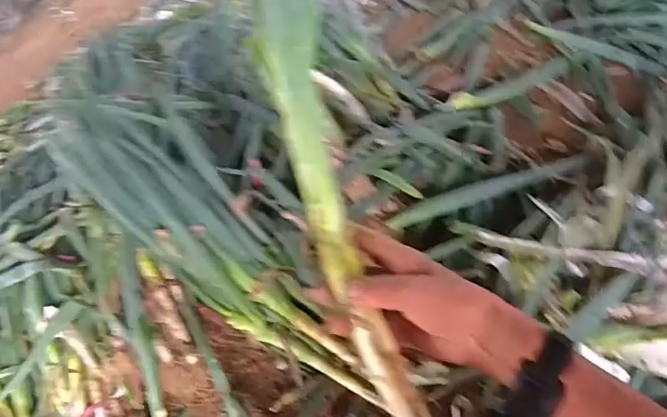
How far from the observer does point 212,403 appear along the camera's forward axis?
2.933 feet

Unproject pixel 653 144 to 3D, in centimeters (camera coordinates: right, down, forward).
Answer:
(63.8, -16.5, 90.2)

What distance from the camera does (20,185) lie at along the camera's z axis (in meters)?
1.16

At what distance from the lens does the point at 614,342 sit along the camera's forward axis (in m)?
0.67

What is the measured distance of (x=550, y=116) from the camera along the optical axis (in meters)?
1.06

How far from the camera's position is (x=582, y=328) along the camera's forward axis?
2.250 feet

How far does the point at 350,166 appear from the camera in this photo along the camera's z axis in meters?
0.98

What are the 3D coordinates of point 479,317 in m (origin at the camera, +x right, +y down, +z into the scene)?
(0.099, 0.069, 0.335)

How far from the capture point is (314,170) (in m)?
0.42

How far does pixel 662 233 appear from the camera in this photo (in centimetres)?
76.4

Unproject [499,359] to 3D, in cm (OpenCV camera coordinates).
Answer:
(11.4, 9.6, 33.0)

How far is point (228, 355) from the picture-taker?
943 mm
